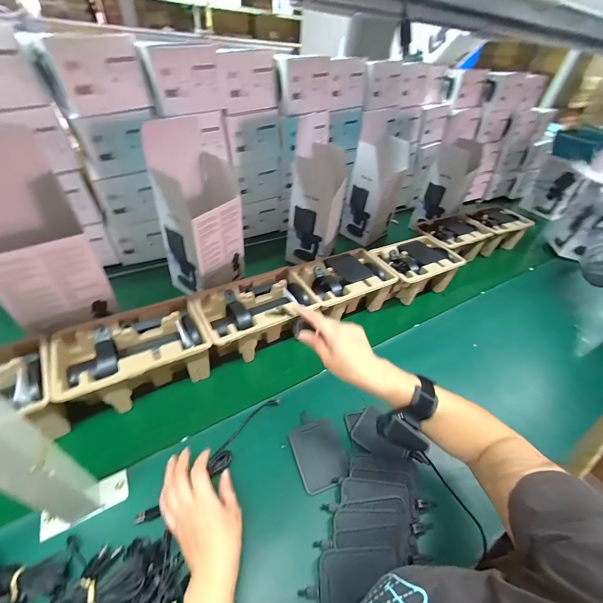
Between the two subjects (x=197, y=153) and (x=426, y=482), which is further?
(x=197, y=153)

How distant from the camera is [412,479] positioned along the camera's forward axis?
0.449 meters

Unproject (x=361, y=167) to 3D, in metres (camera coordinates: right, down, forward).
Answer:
(0.181, -0.403, 0.871)

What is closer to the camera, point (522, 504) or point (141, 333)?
point (522, 504)

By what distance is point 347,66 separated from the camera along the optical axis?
80.0 centimetres

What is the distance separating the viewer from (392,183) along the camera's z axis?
2.845 feet

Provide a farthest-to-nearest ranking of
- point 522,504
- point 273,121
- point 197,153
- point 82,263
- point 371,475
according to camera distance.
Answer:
point 273,121 > point 197,153 > point 82,263 > point 371,475 > point 522,504

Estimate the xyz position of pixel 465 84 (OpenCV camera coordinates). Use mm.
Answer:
(633, -839, 1119)

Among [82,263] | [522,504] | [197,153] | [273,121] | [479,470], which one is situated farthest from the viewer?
[273,121]

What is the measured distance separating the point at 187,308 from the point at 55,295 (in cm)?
21.5

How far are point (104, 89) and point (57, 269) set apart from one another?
36.5cm

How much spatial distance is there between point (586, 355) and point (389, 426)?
0.705 metres

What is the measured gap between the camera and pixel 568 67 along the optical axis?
1355 millimetres

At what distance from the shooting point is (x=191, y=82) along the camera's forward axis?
2.000 feet

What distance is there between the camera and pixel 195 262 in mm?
630

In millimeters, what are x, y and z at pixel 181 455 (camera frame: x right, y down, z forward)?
(-167, 214, 404)

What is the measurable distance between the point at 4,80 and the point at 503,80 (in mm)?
1501

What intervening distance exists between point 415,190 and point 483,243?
390 mm

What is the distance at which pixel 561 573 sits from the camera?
0.210m

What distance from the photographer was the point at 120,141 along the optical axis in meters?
0.622

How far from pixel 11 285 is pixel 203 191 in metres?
0.407

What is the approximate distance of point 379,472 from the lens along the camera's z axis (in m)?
0.444
